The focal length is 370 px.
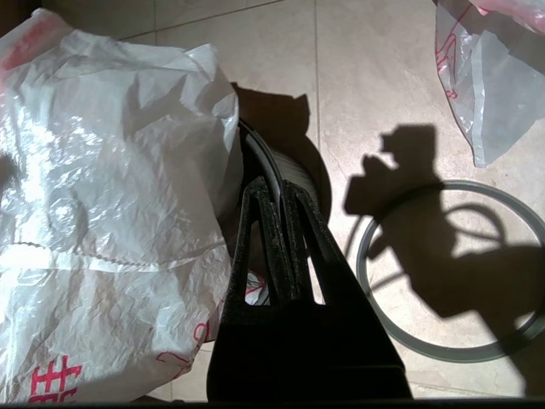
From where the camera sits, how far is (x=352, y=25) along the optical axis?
0.559 m

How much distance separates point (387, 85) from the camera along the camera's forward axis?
55.0cm

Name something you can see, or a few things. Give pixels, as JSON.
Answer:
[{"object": "white plastic bag", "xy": [77, 239]}]

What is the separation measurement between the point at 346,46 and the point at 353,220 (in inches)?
10.47

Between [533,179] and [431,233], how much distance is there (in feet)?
0.469

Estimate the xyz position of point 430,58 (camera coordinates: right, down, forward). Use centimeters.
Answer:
(22.1, -20.6, 53.0)

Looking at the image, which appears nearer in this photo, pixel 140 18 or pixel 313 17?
pixel 313 17

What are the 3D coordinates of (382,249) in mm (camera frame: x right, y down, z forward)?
(165, 67, 563)

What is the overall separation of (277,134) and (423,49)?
0.244 m

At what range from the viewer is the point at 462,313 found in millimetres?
531

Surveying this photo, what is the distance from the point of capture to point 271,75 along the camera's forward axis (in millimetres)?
605

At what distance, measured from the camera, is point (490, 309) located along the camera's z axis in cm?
51.9

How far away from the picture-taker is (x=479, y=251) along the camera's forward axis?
1.707 feet

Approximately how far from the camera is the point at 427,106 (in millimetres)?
535

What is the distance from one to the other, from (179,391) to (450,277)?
0.530m

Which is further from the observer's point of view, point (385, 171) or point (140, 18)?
point (140, 18)

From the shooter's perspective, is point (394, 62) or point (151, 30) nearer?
point (394, 62)

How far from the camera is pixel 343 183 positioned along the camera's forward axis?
0.579 meters
